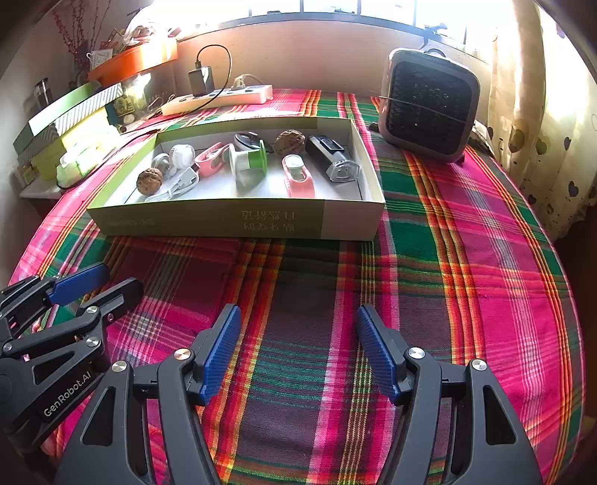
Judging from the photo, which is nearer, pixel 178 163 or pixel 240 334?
pixel 240 334

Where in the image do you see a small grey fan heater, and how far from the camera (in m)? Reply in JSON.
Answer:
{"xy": [429, 105], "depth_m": 0.182}

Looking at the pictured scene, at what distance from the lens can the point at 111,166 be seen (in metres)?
0.26

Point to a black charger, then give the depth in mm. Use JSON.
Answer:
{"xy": [201, 81], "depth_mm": 354}

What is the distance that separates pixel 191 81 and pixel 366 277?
508 millimetres

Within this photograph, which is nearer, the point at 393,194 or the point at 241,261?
the point at 241,261

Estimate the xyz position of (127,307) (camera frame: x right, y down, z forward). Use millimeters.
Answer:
(-101, 34, 107)

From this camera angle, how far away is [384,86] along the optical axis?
0.677ft

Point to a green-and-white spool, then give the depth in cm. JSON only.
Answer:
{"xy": [250, 160], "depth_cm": 18.5}

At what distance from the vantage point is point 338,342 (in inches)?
4.46

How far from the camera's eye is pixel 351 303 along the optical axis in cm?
12.7

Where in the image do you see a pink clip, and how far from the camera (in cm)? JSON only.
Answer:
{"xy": [299, 179], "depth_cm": 17.0}

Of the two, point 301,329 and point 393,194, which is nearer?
point 301,329

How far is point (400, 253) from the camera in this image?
5.80 inches

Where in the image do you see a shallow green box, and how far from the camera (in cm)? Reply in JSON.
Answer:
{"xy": [239, 220], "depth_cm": 14.1}

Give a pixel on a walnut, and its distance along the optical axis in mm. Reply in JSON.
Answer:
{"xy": [149, 181], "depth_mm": 179}

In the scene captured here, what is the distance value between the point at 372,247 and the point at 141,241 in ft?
0.59

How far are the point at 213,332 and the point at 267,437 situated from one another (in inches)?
2.34

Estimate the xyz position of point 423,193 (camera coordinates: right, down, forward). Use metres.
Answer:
(0.121, -0.055, 0.191)

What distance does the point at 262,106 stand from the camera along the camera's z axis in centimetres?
35.3

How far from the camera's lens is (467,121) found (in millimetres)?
169

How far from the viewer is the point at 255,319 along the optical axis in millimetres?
122

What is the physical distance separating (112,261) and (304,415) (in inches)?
7.16
